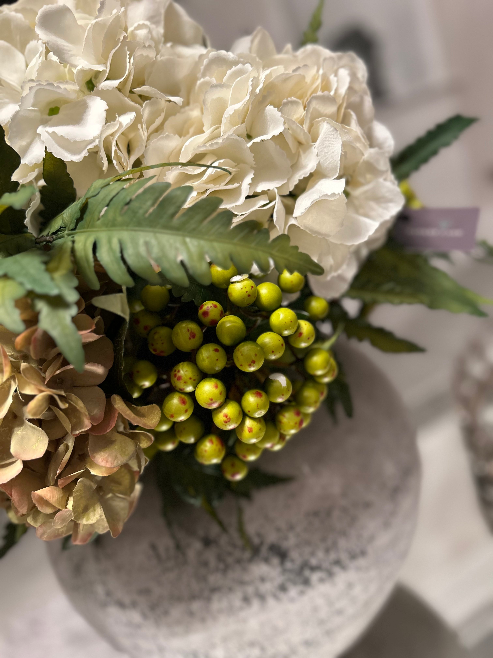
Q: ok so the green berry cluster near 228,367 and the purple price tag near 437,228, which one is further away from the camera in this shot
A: The purple price tag.
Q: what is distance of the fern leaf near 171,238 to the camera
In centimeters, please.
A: About 36.1 cm.
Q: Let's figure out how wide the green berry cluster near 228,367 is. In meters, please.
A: About 0.105 m.
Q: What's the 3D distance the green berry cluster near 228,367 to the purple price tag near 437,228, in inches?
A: About 7.7 in.
